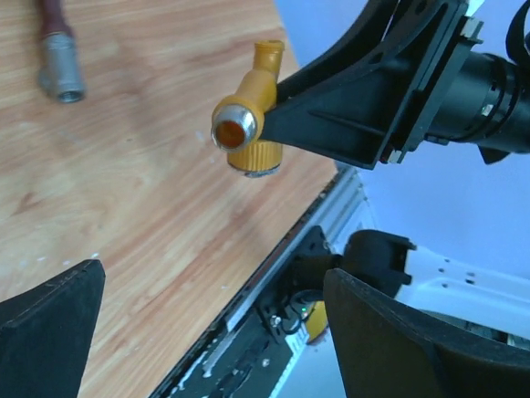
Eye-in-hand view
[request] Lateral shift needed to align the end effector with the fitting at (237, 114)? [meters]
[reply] 0.012 m right.
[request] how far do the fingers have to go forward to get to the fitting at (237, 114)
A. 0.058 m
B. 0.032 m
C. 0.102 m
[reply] C.
